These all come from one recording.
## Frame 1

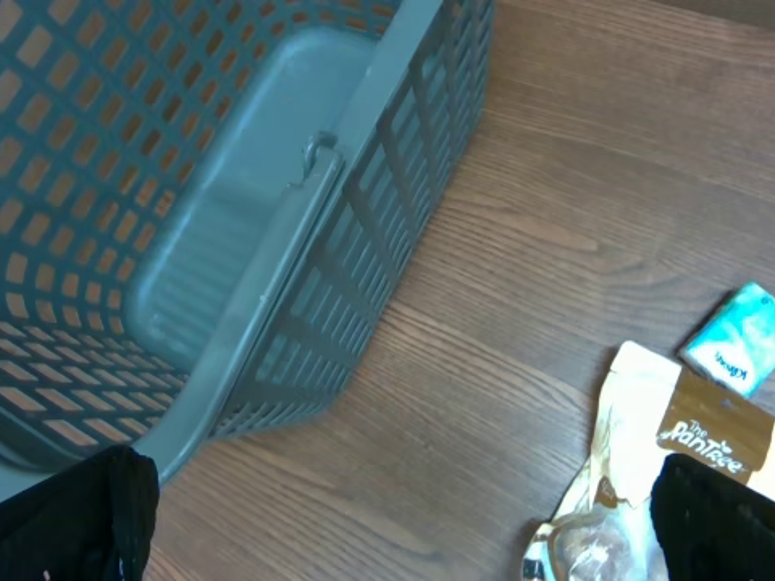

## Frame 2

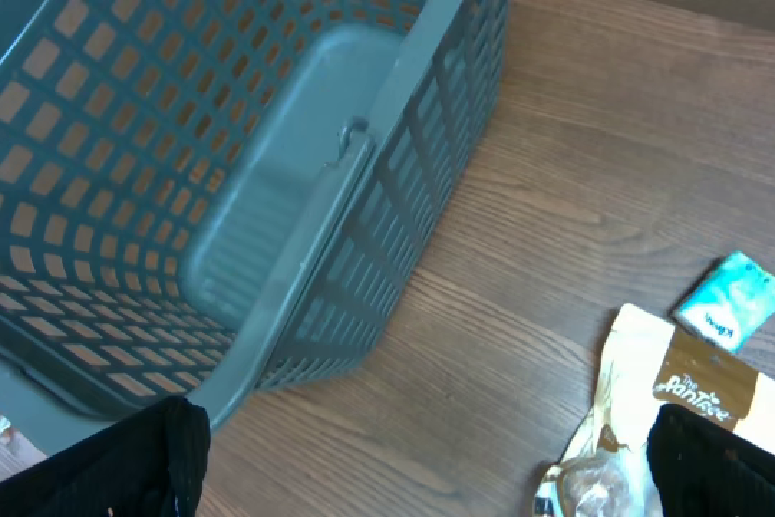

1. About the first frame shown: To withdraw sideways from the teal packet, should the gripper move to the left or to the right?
Left
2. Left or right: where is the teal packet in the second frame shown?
Right
